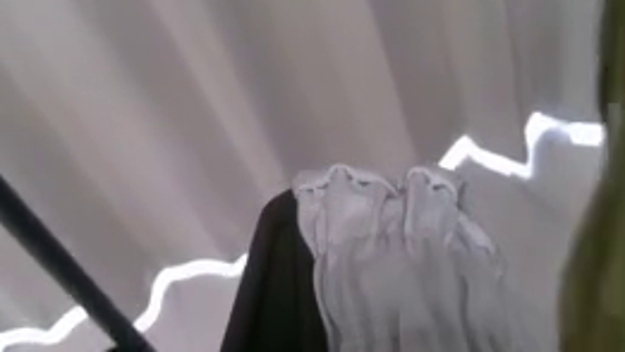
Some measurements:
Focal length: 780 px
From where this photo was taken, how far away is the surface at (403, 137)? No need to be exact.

59 inches

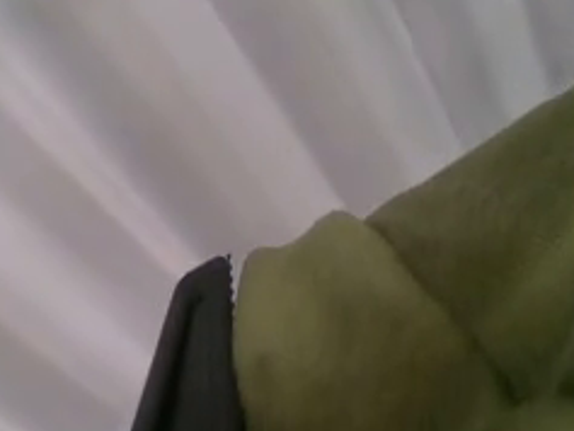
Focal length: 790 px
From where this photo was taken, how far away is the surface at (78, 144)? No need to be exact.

42 inches

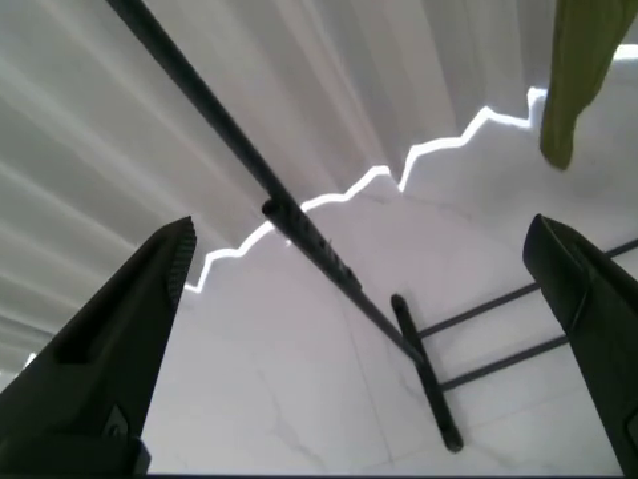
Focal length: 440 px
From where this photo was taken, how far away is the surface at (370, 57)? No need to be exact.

43 inches

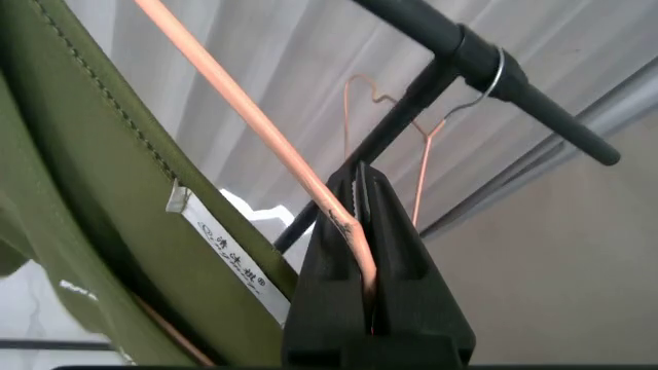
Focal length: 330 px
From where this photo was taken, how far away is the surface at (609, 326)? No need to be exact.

36 inches

